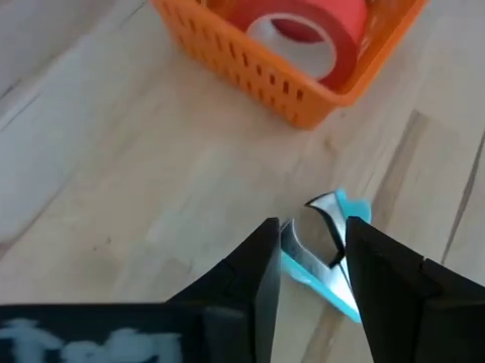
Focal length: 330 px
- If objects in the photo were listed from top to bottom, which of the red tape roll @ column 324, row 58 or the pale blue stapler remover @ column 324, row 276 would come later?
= the pale blue stapler remover
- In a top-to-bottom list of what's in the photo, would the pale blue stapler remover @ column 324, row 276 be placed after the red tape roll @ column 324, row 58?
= yes
